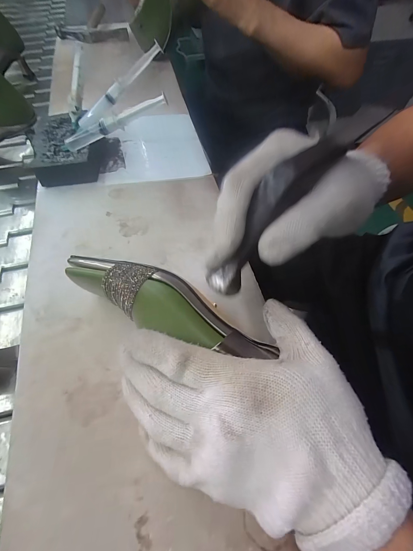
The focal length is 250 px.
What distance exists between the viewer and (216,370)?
0.16 m

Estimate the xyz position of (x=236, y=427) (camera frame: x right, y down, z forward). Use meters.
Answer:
(0.017, 0.086, 0.141)

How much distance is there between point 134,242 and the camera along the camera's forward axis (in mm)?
309

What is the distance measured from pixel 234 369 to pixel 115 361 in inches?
5.29

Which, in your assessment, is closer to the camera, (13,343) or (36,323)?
(36,323)

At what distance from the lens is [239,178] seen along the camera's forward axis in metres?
0.17

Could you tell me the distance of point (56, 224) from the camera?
0.32 metres

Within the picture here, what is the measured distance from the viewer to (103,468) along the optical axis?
0.19m

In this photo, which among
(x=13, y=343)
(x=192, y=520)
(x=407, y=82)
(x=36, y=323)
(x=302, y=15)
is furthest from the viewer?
(x=407, y=82)

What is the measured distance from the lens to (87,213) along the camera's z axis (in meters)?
0.33

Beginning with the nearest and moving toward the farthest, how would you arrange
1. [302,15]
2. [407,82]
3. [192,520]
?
[192,520]
[302,15]
[407,82]

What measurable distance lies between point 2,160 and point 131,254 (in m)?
0.41

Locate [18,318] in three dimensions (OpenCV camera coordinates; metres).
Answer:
(-0.237, 0.054, 0.315)

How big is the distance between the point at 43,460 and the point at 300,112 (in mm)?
942

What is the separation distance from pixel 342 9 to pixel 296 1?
8.9cm

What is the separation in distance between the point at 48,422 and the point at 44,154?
327 millimetres

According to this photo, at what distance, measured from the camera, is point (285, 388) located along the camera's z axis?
14.5 centimetres

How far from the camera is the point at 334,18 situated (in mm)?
478

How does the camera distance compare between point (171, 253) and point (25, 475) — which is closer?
point (25, 475)

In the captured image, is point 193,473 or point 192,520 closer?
point 193,473

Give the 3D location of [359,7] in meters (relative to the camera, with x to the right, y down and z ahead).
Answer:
(0.275, -0.483, 0.450)

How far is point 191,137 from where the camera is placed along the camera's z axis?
0.42 meters

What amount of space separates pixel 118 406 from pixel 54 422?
52 mm
